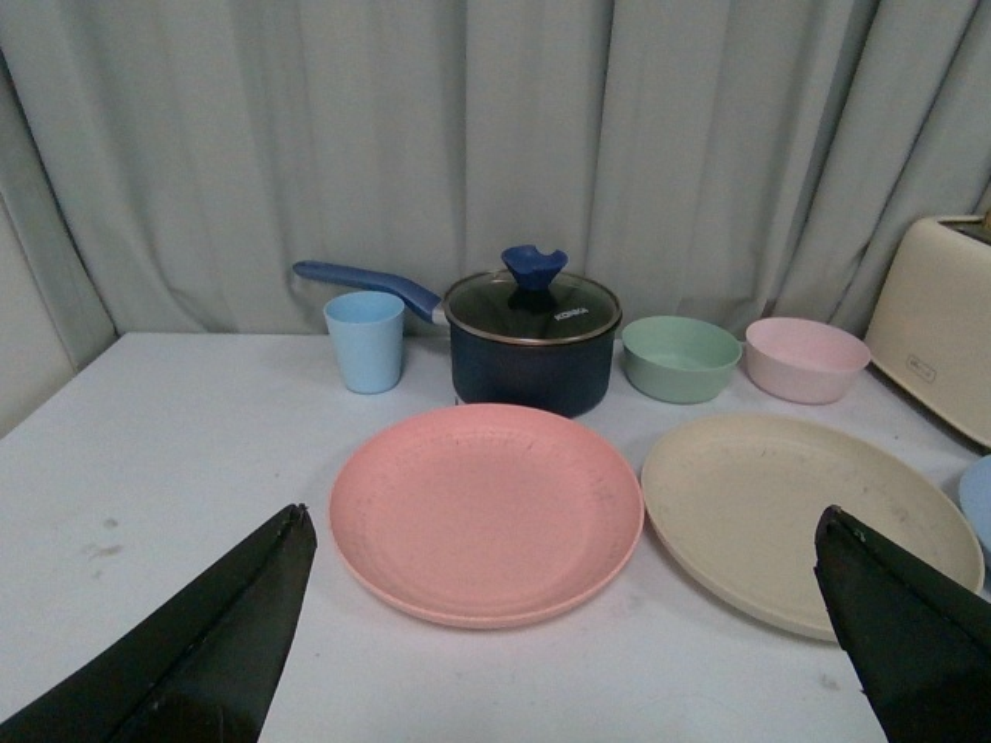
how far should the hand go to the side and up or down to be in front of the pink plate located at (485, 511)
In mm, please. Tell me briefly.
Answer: 16 millimetres left and 251 millimetres down.
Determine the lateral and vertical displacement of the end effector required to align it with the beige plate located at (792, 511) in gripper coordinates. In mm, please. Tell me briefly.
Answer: You'd move 219 millimetres right and 252 millimetres down.
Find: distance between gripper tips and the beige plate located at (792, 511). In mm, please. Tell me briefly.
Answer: It measures 435 millimetres.
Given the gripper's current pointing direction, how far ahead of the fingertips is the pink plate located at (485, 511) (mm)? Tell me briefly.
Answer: Close to 279 millimetres.
